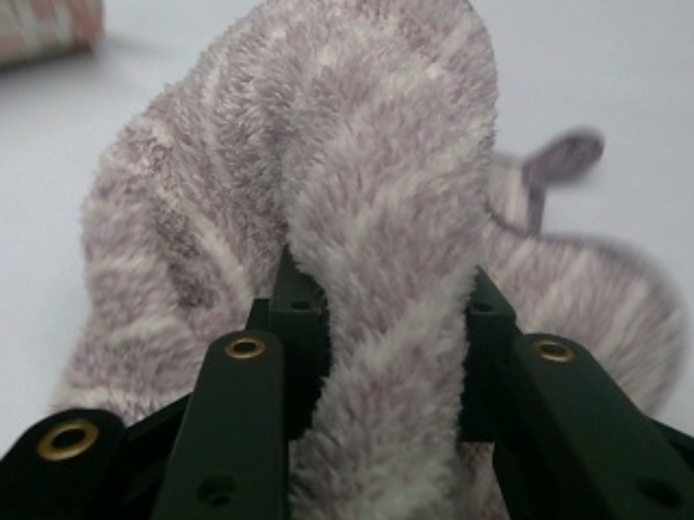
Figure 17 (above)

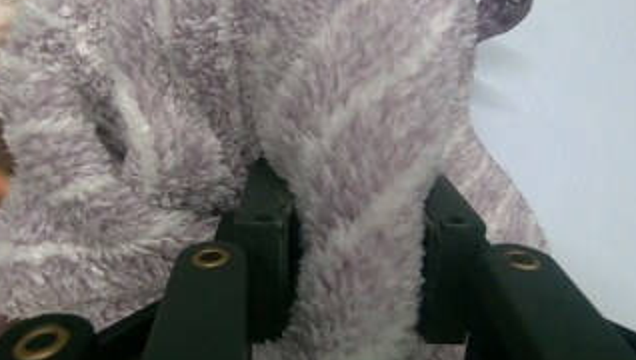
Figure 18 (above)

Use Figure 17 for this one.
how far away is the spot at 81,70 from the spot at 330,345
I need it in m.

0.189

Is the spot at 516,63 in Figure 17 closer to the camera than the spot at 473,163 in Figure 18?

Nope.

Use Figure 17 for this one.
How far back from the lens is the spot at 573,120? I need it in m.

0.187

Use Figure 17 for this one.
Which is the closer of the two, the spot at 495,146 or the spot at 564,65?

spot at 495,146

